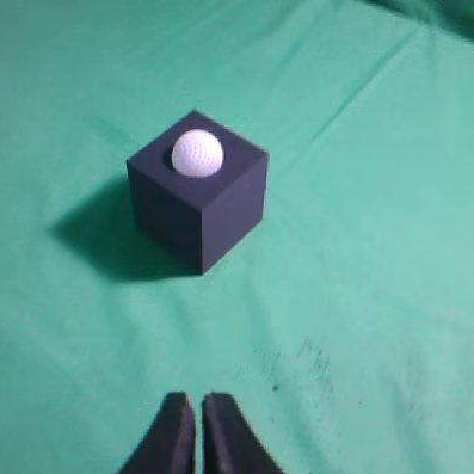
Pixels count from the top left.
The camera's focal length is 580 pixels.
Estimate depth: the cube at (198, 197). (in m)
Approximately 0.432 m
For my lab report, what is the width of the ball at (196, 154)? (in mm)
Approximately 40 mm
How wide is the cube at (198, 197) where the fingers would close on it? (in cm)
Approximately 11.7 cm
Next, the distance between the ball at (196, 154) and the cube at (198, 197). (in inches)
Approximately 1.4 in
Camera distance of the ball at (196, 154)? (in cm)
Approximately 44.2 cm
